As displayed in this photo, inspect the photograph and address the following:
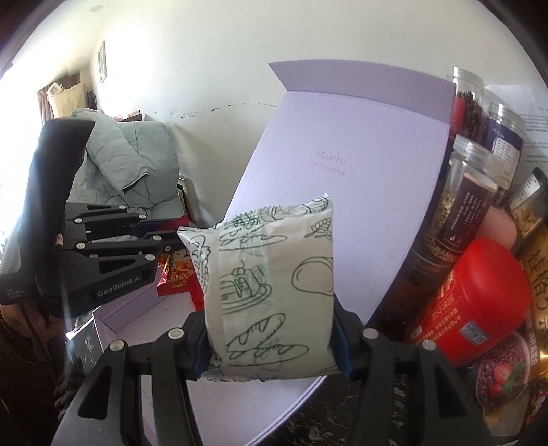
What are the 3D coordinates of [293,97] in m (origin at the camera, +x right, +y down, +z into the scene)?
(0.029, -0.194, 0.245)

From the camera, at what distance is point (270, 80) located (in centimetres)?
34.4

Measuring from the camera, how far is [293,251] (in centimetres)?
8.9

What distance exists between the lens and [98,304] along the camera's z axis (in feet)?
0.276

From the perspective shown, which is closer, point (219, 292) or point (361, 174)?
point (219, 292)

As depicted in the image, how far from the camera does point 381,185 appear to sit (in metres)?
0.177

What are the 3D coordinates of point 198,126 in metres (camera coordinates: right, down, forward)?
(-0.229, -0.349, 0.566)

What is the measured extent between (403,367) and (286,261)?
0.068 metres

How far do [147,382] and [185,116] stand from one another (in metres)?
0.721

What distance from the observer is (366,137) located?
187mm

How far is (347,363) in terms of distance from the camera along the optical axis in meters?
0.066

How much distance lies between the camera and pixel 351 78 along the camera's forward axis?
16.8cm

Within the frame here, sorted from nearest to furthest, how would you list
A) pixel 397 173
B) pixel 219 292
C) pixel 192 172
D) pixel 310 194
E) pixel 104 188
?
pixel 219 292 → pixel 397 173 → pixel 310 194 → pixel 104 188 → pixel 192 172

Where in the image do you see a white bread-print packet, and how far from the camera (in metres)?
[266, 284], 0.081 metres

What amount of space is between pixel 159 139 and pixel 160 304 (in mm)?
653

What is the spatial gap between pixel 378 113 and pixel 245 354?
24.3cm

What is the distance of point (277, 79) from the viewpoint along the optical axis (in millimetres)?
334

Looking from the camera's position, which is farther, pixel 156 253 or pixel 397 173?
pixel 397 173
